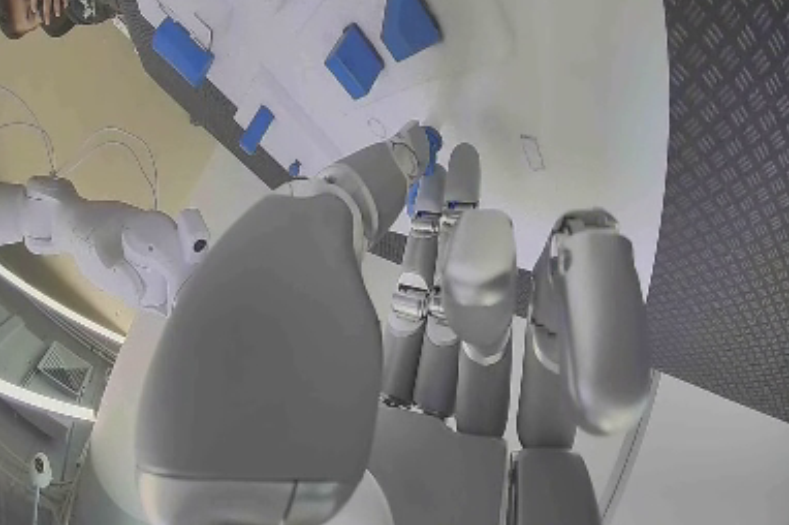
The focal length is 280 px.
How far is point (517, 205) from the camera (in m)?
0.159
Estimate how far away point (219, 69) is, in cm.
26.1
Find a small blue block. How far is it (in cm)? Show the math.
Location: (354, 60)
Endpoints: (338, 41), (373, 85)
Span in the image = √((373 - 338)² + (85 - 41)²) = 56 px
Real span ≈ 2.2 cm
Distance = focal length × real span / span in the image = 280 × 2.2 / 56 = 11.0 cm
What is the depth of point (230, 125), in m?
0.448
